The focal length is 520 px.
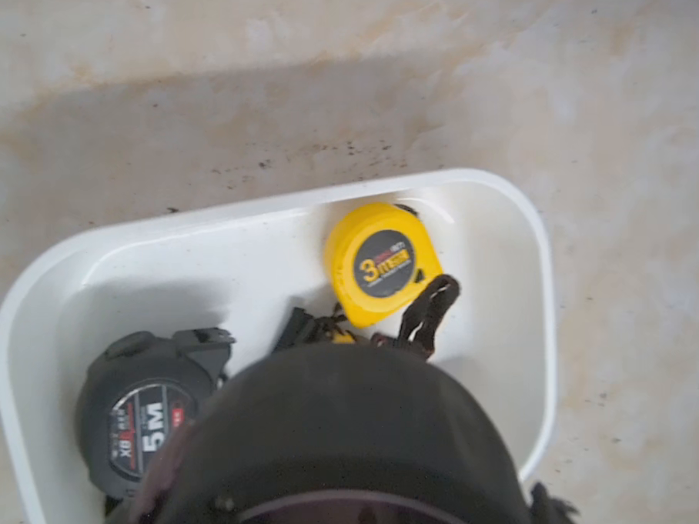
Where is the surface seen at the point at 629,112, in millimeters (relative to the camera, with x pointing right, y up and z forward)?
(172, 87, 325)

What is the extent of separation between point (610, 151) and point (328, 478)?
0.316 metres

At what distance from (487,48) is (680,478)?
32.8cm

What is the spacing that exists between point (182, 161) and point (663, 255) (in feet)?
1.025

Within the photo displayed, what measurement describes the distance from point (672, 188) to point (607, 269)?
2.58 inches

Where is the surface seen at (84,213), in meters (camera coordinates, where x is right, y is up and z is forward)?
(-0.130, 0.022, 0.244)

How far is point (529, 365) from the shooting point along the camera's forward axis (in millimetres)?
278

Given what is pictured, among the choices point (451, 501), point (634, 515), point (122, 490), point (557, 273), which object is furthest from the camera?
point (634, 515)

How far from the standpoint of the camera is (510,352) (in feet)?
0.960

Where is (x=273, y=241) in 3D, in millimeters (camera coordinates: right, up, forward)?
(-41, 11, 276)

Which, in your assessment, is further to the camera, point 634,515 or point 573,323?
point 634,515

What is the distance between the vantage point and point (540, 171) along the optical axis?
31.5cm

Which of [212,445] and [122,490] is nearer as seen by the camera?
[212,445]

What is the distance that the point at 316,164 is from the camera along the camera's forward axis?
0.897ft

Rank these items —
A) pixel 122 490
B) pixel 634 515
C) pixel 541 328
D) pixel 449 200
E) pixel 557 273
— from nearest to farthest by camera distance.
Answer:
pixel 122 490, pixel 541 328, pixel 449 200, pixel 557 273, pixel 634 515

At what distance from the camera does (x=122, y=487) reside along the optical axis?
23.3 cm

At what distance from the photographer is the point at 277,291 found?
28.2 cm

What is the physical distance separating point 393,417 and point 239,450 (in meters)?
0.024

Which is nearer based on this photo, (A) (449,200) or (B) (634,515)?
(A) (449,200)

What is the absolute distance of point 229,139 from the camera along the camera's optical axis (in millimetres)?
257

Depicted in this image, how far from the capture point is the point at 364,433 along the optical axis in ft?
0.256

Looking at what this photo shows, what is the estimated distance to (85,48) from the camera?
0.747ft

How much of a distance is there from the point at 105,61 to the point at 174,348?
13.0 cm
